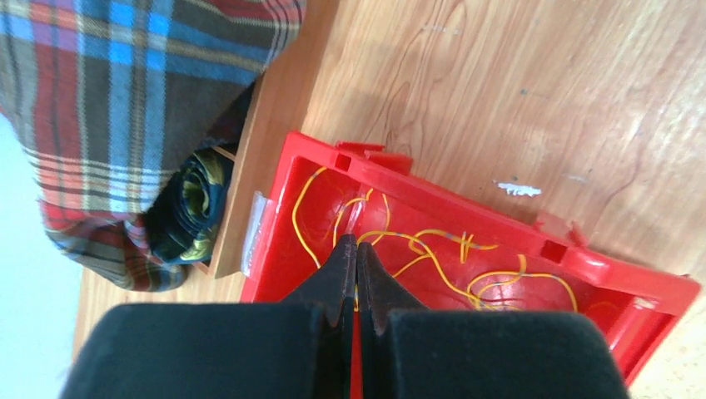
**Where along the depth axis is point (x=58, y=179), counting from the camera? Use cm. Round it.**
16 cm

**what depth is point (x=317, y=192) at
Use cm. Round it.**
20 cm

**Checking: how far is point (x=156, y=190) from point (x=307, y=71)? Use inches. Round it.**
5 in

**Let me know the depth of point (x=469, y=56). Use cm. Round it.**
20 cm

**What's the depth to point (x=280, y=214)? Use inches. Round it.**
7 in

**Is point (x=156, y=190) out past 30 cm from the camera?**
no

